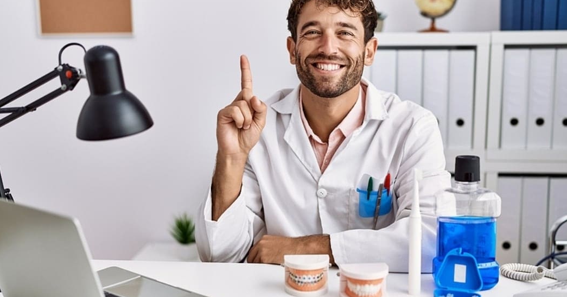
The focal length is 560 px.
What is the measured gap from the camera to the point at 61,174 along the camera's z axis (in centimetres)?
248

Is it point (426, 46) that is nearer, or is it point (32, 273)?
point (32, 273)

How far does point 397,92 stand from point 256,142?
759 millimetres

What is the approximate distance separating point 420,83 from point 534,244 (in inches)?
28.8

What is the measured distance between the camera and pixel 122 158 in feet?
8.03

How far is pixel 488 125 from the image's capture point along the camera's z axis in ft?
6.59

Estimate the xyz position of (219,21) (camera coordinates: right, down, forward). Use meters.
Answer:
(-0.26, -0.52, 2.31)

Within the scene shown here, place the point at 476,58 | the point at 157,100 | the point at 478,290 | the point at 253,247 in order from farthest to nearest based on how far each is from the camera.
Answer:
1. the point at 157,100
2. the point at 476,58
3. the point at 253,247
4. the point at 478,290

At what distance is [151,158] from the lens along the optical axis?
2433mm

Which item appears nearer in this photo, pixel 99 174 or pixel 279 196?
pixel 279 196

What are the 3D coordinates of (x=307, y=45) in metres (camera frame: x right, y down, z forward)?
(0.07, -0.29, 1.56)

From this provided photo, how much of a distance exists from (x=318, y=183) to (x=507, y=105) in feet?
2.94

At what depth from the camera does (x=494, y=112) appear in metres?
1.99

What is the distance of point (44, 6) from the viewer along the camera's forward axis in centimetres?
236

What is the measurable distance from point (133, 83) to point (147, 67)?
0.30 feet

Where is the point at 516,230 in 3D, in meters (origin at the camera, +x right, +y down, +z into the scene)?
(0.85, 0.30, 2.05)

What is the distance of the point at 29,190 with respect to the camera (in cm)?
251

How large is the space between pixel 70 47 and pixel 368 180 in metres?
1.54

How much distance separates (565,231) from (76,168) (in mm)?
1994

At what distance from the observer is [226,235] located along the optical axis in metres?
1.36

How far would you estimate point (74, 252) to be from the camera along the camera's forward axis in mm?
777

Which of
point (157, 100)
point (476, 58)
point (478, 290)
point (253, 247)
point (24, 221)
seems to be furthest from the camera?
point (157, 100)

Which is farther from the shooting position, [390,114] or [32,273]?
[390,114]
